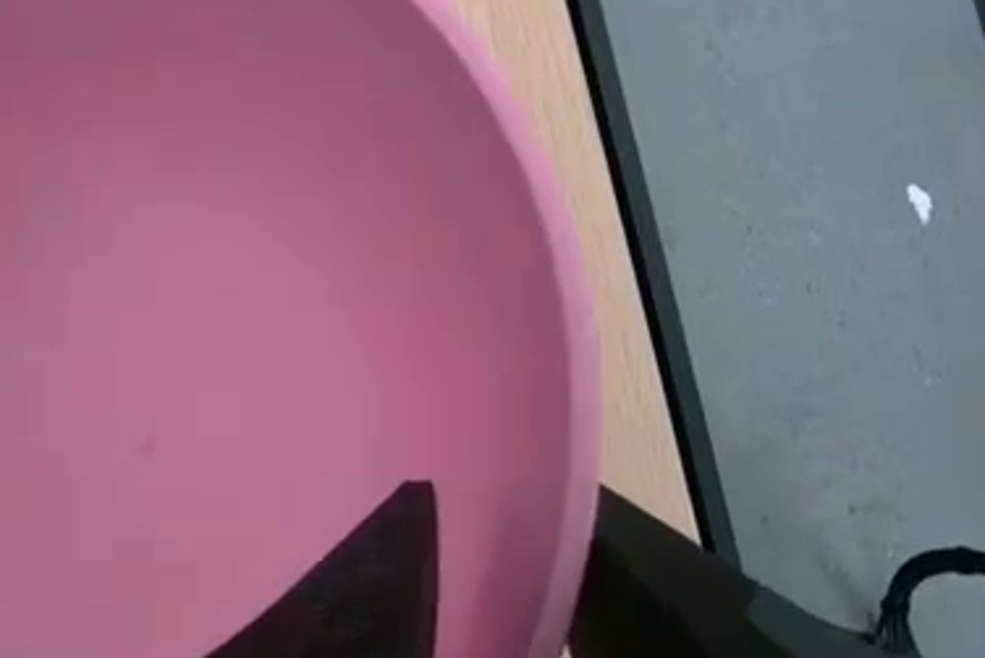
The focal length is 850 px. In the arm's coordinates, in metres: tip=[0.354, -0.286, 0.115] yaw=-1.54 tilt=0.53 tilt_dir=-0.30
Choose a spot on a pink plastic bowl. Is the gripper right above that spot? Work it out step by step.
Pink plastic bowl: at (77, 273)
Going straight down, the gripper lands at: (491, 512)
Gap right in the picture ~ -0.062 m
Gap up in the picture ~ 0.040 m
Picture right, in the arm's axes = (cos(yaw), sin(yaw)) = (cos(-1.54), sin(-1.54)) = (0.031, -1.000)
Picture up, in the arm's axes = (-sin(yaw), cos(yaw)) = (1.000, 0.031)
Move = gap right * picture right + gap up * picture up = -0.062 * (0.031, -1.000) + 0.040 * (1.000, 0.031) = (0.038, 0.063) m
New position = tip + move = (0.354, -0.286) + (0.038, 0.063) = (0.392, -0.223) m
Length of the move = sqrt(0.038**2 + 0.063**2) = 0.074 m
Lined up (within 0.02 m)? 0.074 >= 0.02, so no
